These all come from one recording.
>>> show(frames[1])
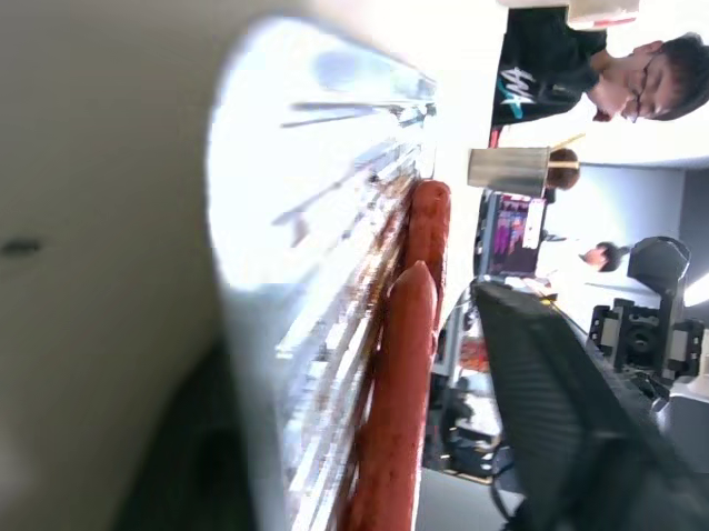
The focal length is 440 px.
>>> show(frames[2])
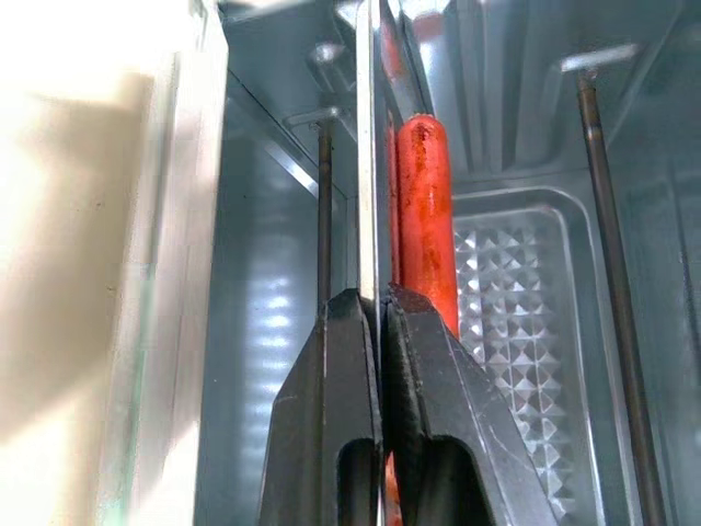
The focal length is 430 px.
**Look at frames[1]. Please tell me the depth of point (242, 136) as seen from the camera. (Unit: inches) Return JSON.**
{"answer_in": 2.6}

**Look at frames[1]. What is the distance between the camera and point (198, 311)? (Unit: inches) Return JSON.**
{"answer_in": 2.5}

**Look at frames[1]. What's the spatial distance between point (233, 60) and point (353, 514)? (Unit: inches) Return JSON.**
{"answer_in": 4.3}

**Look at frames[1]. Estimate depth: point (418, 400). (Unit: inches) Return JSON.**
{"answer_in": 4.9}

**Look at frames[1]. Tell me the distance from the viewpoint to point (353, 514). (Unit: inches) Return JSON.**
{"answer_in": 4.5}

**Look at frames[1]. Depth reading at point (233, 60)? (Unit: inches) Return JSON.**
{"answer_in": 2.3}

